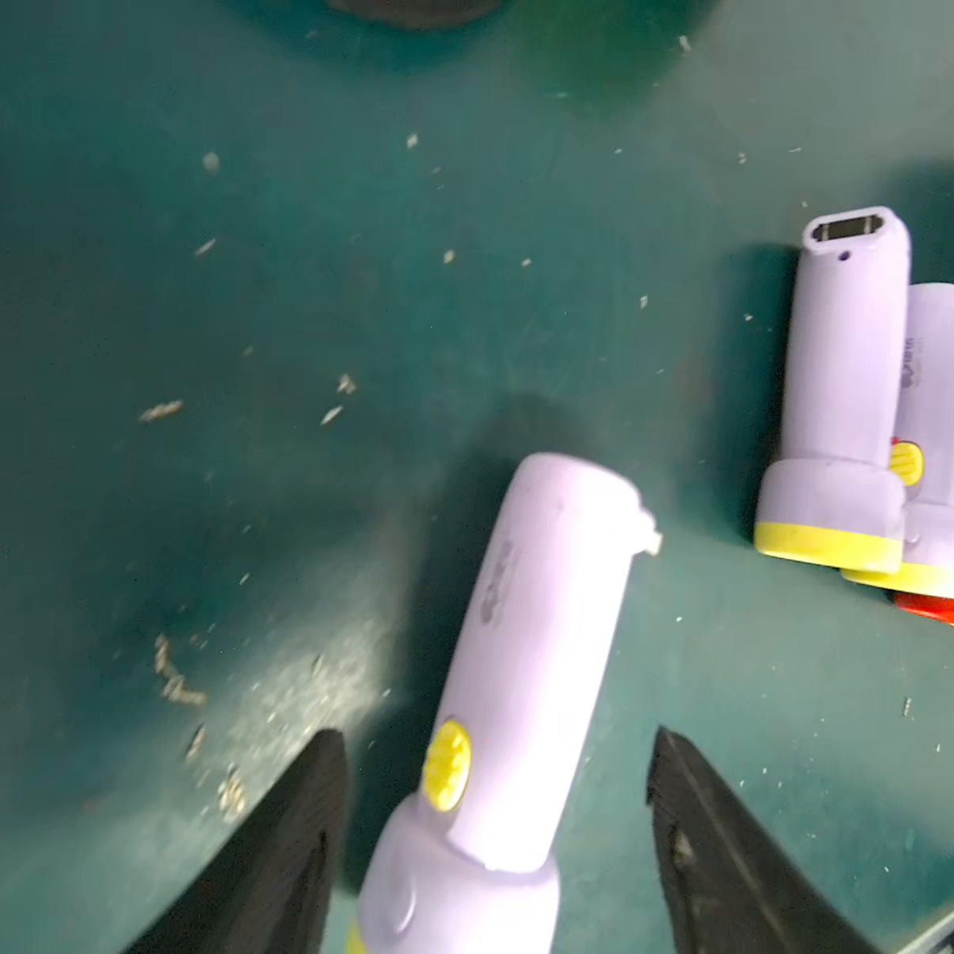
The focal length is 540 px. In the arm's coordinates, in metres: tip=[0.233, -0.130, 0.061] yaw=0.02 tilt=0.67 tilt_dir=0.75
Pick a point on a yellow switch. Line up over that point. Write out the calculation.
Yellow switch: at (446, 764)
Spot straight below the gripper: (398, 660)
Error right in the image ~ 0.003 m
Error up in the image ~ -0.016 m
Image right, in the arm's axes = (cos(yaw), sin(yaw)) = (cos(0.02), sin(0.02)) = (1.000, 0.020)
Image up, in the arm's axes = (-sin(yaw), cos(yaw)) = (-0.020, 1.000)
Move = error right * image right + error up * image up = 0.003 * (1.000, 0.020) + (-0.016) * (-0.020, 1.000) = (0.003, -0.016) m
New position = tip + move = (0.233, -0.130) + (0.003, -0.016) = (0.236, -0.146) m
Length of the move = sqrt(0.003**2 + (-0.016)**2) = 0.016 m
Lined up to begin with (within 0.02 m)? 0.016 < 0.02, so yes
